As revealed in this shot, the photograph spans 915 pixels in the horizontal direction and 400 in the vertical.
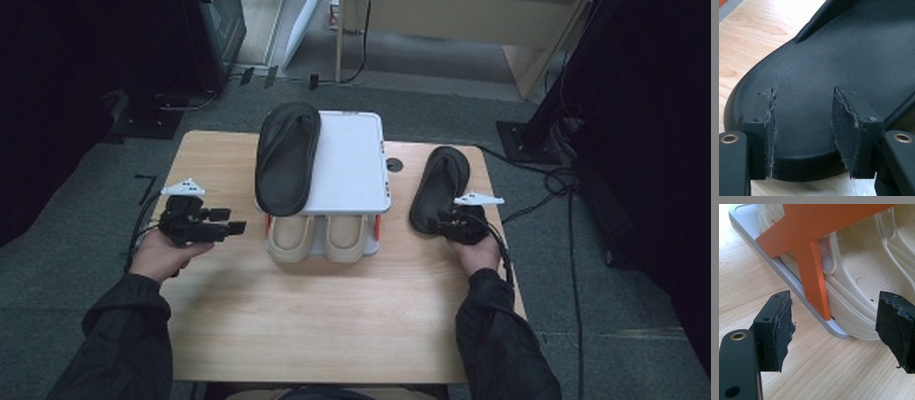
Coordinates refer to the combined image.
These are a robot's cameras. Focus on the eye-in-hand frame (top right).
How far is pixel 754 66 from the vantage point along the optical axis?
0.507 feet

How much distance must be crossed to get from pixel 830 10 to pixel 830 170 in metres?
0.13

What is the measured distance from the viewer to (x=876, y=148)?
0.243 feet

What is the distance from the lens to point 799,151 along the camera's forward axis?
3.80 inches

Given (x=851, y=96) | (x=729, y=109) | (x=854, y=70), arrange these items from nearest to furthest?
(x=851, y=96) → (x=729, y=109) → (x=854, y=70)

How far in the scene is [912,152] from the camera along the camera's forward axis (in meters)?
0.07

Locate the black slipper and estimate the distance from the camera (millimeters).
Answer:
(880, 40), 168 millimeters

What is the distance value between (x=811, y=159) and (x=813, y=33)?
11.5cm

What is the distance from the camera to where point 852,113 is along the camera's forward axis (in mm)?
79

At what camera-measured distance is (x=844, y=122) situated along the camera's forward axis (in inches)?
3.43

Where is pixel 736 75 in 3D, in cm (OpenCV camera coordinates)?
(-6.3, -1.8, 15.8)

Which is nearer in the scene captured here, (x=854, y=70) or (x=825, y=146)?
(x=825, y=146)

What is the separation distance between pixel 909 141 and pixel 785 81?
0.09 meters

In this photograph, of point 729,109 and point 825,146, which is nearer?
point 825,146

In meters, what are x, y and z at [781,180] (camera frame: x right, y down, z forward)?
(-0.018, 0.042, 0.105)

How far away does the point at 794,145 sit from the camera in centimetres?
9.9

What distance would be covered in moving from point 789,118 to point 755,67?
58 millimetres

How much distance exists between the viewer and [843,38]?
17.2 cm
